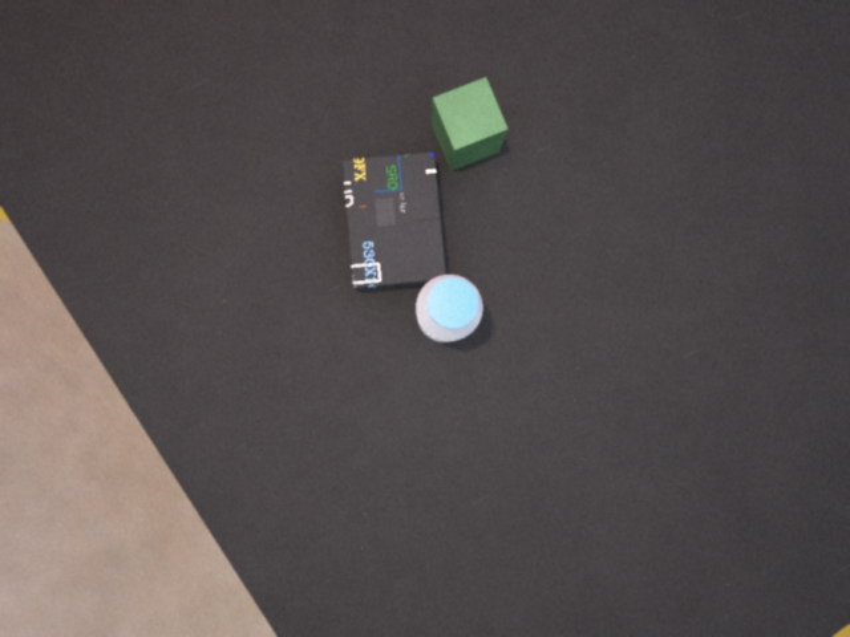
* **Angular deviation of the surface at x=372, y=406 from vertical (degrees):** 90 degrees
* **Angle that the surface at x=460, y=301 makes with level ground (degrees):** 0 degrees
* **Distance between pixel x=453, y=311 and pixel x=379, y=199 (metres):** 0.14 m
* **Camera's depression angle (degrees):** 87 degrees
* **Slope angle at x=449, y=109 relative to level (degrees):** 0 degrees
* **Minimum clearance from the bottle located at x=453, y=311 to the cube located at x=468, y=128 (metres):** 0.10 m
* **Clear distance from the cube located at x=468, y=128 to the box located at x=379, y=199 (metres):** 0.01 m
